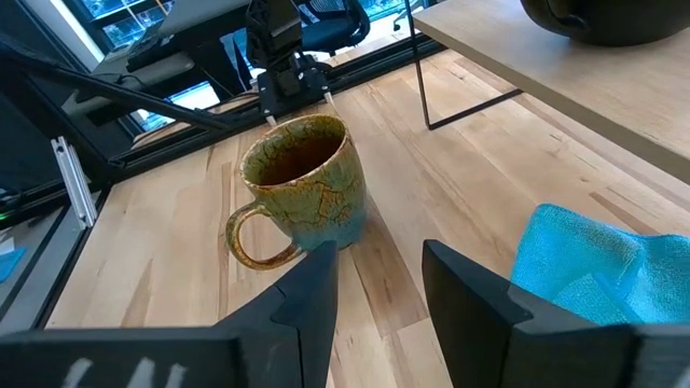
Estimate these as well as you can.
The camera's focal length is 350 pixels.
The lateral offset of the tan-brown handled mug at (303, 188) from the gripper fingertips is 4.9 cm to the left.
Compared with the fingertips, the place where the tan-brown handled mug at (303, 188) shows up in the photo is higher.
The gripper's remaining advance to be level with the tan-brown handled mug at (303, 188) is 16.4 cm.
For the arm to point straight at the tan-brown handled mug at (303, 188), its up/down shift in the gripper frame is 3.7 cm down.
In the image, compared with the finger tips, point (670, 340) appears lower.
